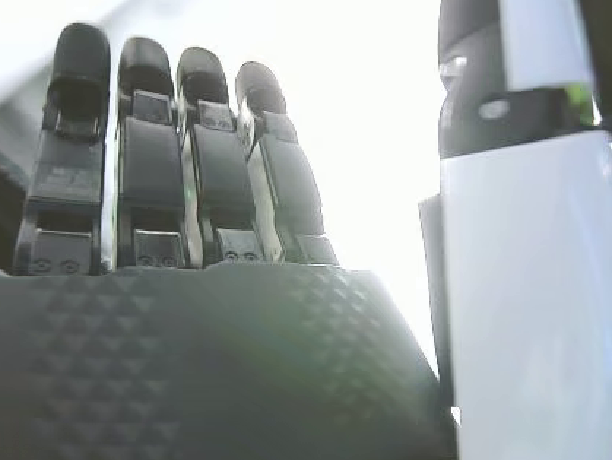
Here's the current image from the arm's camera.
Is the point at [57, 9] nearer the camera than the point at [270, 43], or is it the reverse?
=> The point at [57, 9].
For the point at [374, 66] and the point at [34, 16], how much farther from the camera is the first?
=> 8.9 inches.
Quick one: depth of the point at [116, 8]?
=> 20.6 inches.
